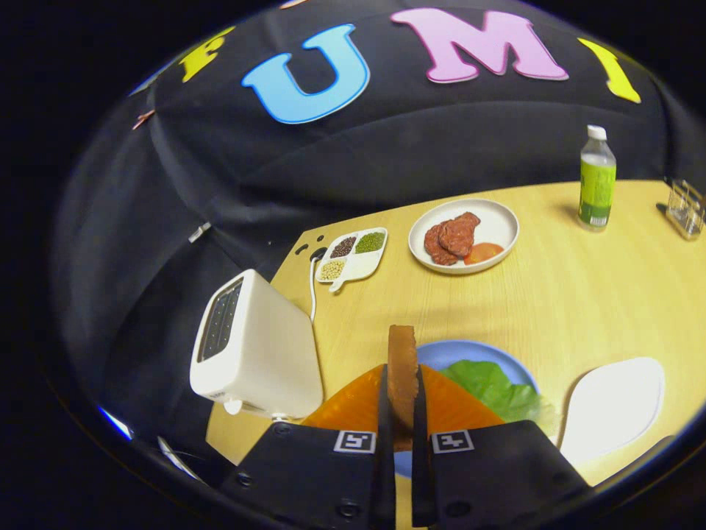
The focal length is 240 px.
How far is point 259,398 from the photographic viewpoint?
0.721ft

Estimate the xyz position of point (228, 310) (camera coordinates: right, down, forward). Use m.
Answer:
(-0.180, 0.069, 0.304)

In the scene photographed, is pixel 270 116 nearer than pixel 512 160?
No

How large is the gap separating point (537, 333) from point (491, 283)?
0.12 m

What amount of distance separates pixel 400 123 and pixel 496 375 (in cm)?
57.7

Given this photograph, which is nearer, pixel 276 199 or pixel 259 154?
pixel 259 154

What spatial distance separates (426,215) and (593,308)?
36.6 cm

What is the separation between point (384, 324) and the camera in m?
0.36

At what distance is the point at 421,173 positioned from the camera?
1.792 feet

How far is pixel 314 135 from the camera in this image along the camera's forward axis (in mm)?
544

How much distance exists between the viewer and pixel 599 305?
183 mm

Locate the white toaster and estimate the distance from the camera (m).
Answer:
(256,352), 0.238 m

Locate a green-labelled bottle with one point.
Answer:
(597,180)

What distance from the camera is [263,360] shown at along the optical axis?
0.24m

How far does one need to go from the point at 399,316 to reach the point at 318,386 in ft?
0.56

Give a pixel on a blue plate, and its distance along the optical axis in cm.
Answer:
[452, 352], 24.3 cm

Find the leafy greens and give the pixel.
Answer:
(498, 390)

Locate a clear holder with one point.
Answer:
[685, 210]

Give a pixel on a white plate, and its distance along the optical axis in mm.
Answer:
(490, 221), 400 mm

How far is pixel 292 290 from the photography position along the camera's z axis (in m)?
0.56

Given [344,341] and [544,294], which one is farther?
[344,341]

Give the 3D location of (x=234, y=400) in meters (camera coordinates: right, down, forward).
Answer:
(-0.148, 0.169, 0.210)

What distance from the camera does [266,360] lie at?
0.24 m
